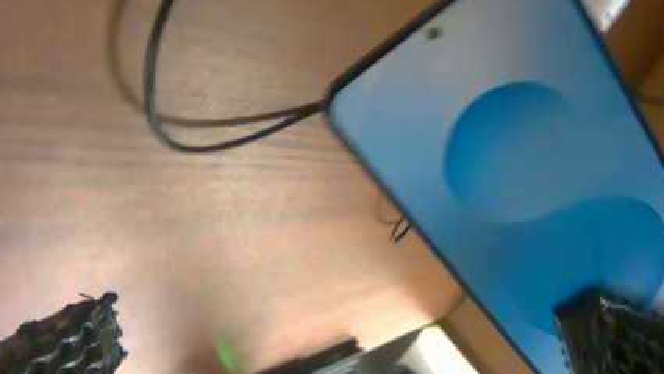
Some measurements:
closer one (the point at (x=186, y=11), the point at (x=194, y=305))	The point at (x=186, y=11)
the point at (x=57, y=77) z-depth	223mm
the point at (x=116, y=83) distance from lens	242mm
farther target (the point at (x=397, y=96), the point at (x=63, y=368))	The point at (x=397, y=96)
